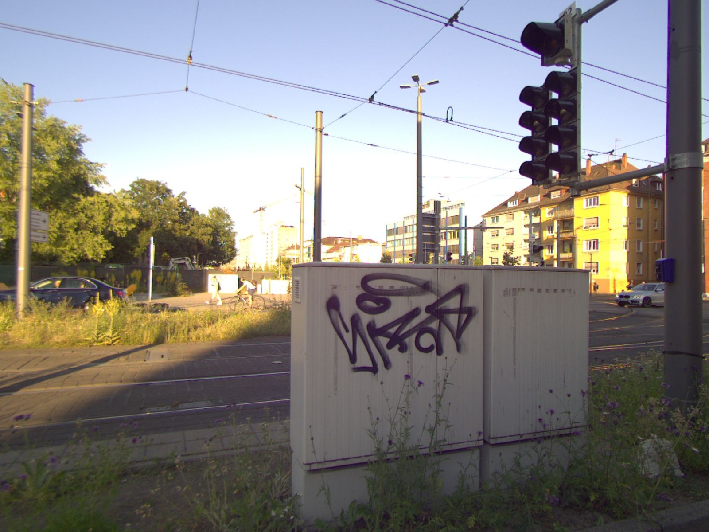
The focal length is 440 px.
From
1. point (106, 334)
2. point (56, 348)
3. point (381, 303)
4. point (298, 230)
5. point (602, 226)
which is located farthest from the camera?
point (602, 226)

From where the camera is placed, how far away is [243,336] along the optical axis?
404 inches

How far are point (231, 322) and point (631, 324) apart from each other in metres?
12.3

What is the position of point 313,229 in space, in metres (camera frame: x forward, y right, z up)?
(13.58, -1.28, 1.07)

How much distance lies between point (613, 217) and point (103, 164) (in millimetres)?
71399

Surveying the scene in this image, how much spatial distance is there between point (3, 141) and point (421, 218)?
1620 inches

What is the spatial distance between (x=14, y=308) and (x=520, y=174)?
42.4ft

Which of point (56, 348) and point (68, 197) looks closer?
point (56, 348)

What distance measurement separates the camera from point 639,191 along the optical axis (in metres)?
67.5

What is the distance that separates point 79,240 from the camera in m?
52.4

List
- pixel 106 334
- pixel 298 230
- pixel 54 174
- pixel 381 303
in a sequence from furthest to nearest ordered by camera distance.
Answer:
pixel 54 174
pixel 298 230
pixel 106 334
pixel 381 303

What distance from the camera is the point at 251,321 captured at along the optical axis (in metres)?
12.7

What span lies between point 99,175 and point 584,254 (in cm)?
6932

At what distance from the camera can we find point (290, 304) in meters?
2.37

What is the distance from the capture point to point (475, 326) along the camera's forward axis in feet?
8.88

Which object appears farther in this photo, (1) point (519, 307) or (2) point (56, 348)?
(2) point (56, 348)

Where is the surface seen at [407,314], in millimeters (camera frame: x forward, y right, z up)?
(2485, 302, -268)

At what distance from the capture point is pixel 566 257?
242 feet

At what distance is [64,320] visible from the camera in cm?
1199

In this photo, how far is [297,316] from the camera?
231cm

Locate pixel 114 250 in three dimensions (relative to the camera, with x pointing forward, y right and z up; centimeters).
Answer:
(7257, -3976, 242)

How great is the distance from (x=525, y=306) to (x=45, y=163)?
59.4m
